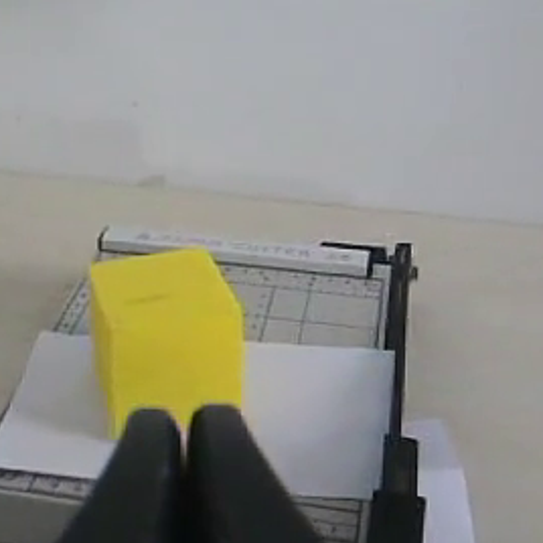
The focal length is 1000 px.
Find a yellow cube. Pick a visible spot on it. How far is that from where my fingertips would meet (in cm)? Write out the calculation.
Where the fingertips would meet: pixel (185, 476), depth ~ 12.0 cm
Yellow cube: pixel (163, 308), depth ~ 44.5 cm
Ahead = object depth - fingertip depth = 44.5 - 12.0 = 32.5 cm
Right of the fingertips ~ -1.2 cm
Down from the fingertips ~ 1.2 cm
Distance = sqrt(ahead**2 + right**2 + down**2) = sqrt(32.5**2 + (-1.2)**2 + 1.2**2) = 32.5 cm
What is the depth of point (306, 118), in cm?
70.4
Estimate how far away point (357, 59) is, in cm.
67.4
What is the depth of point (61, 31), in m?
0.72
